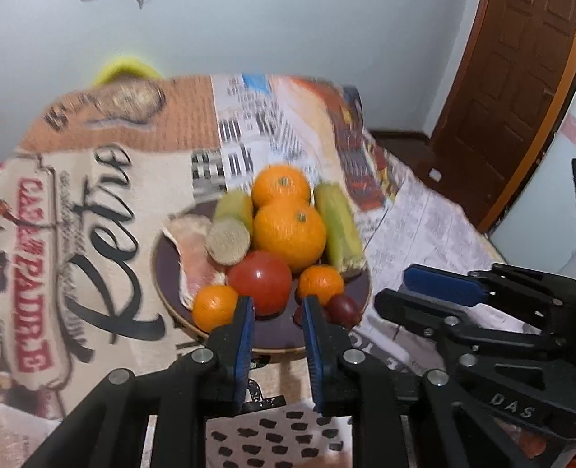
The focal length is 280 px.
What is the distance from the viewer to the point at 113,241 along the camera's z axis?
233 millimetres

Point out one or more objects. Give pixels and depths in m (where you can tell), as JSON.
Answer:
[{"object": "dark plate", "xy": [164, 276], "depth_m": 0.197}, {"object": "brown door", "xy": [523, 59]}, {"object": "printed newspaper-style cloth", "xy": [76, 222], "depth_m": 0.229}, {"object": "pomelo slice", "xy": [198, 249], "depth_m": 0.214}, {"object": "tomato", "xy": [260, 280], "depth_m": 0.187}]

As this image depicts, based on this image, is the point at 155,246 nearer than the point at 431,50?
Yes

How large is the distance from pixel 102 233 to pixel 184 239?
0.10m

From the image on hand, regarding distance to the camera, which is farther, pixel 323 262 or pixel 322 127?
pixel 322 127

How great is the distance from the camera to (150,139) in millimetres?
349

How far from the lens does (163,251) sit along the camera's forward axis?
0.21m

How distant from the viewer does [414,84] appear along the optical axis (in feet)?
5.19

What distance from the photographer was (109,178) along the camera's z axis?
27.4 centimetres

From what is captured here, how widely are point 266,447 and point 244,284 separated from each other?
115mm

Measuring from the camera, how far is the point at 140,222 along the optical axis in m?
0.26

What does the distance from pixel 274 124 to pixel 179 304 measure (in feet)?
1.06

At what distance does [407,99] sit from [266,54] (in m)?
1.11

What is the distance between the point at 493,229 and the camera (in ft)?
3.50

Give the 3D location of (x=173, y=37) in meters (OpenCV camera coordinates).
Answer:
(-0.466, -0.809, 0.858)

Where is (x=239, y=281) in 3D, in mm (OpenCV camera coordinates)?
(-33, 32, 185)

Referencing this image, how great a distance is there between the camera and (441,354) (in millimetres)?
99

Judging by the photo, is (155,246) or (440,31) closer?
(155,246)
